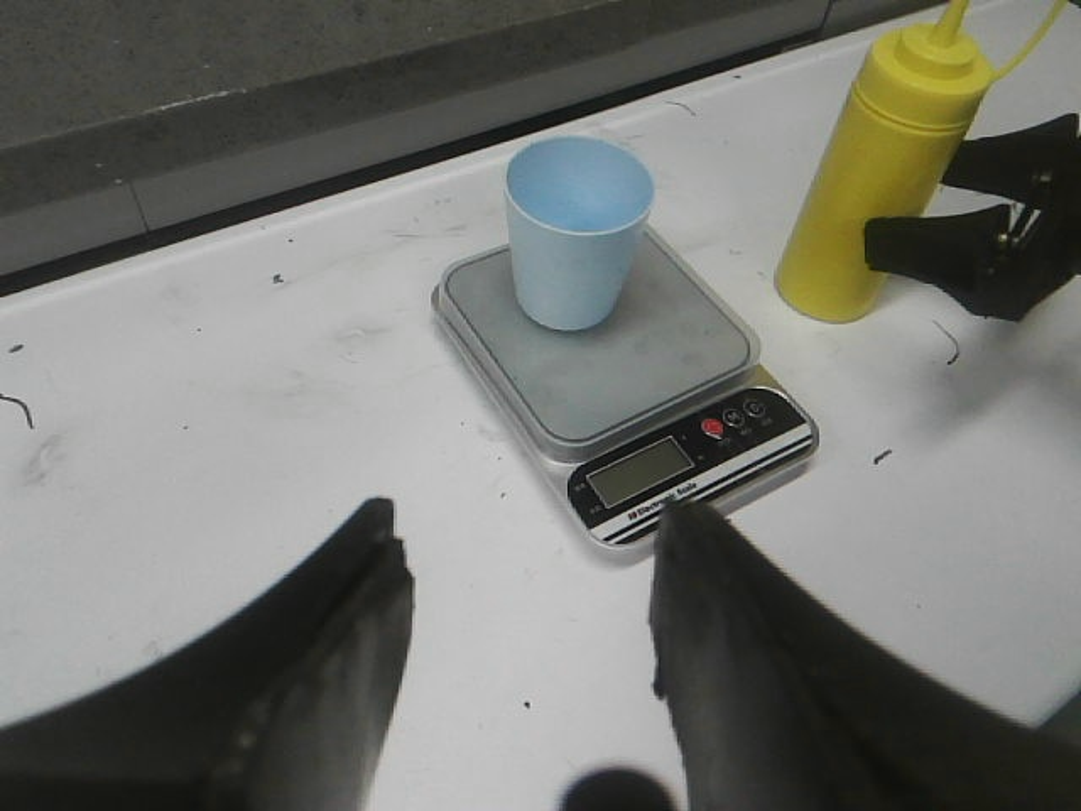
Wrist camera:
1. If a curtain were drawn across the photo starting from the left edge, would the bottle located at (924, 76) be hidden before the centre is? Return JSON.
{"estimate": "no"}
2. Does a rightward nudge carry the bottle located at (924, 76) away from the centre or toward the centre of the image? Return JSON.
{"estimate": "away from the centre"}
